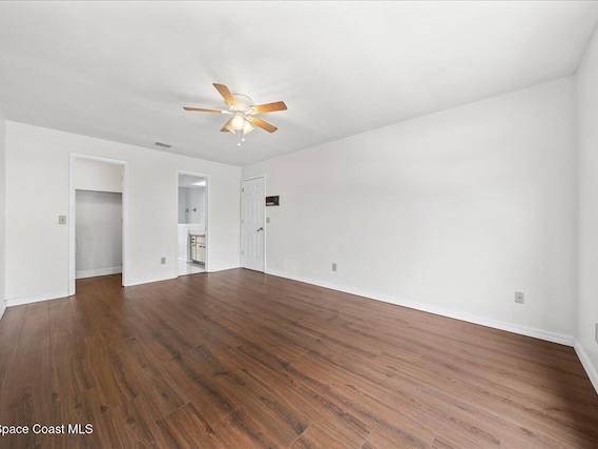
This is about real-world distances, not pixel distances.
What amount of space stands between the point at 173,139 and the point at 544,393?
16.3ft

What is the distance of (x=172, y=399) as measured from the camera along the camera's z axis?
1515 millimetres

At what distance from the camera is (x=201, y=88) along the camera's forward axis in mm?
2360

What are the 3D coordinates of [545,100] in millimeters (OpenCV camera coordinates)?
(2385, -1207, 2469)

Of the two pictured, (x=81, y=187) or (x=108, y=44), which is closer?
(x=108, y=44)

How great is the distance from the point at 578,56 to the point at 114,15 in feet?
11.7

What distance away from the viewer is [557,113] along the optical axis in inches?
95.3

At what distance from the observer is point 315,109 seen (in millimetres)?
2931

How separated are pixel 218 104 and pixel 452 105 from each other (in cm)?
272

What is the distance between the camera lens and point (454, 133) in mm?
2957

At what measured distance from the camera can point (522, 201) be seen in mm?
2575

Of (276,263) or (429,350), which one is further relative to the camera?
(276,263)

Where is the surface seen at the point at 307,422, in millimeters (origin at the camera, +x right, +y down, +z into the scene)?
(42, 1139, 1393)

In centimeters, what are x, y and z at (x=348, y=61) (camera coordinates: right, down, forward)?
(41, -137, 205)

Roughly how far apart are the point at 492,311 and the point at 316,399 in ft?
7.51

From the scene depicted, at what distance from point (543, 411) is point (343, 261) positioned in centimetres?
262

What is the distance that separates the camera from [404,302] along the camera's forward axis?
11.0ft

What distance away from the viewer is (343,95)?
8.51 ft

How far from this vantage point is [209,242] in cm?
528

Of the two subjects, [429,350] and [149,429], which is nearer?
[149,429]

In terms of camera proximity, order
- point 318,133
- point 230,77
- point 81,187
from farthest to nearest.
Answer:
point 81,187 → point 318,133 → point 230,77

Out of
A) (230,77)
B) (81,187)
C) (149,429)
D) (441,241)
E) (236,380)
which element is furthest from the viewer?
(81,187)

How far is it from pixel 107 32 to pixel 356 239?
11.6 ft
